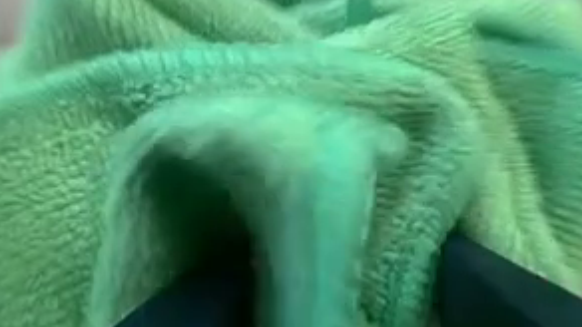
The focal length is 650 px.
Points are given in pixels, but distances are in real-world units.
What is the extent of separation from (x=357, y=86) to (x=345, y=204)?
0.081 feet

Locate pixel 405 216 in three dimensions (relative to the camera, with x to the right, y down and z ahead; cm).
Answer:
(1.8, 0.8, 10.1)

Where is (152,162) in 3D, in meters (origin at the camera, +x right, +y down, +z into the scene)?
(-0.020, 0.000, 0.093)

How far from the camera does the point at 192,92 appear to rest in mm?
104

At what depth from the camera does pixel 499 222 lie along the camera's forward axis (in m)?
0.11

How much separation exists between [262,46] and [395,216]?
0.129 ft

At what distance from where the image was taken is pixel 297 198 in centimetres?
8.7

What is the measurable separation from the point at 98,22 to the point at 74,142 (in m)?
0.02

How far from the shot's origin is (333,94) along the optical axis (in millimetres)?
104

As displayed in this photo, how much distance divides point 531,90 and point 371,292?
0.06 metres

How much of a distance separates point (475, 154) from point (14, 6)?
0.15 m

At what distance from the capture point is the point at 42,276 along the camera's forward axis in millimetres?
109

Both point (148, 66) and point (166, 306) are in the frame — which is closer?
point (166, 306)

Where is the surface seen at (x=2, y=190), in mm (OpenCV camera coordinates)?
(-48, 4, 107)

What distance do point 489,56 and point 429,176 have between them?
0.121ft

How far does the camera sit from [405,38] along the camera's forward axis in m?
0.12

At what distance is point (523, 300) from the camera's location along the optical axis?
0.262 feet

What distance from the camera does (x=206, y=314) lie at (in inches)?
2.98

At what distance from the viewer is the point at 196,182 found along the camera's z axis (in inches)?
3.70
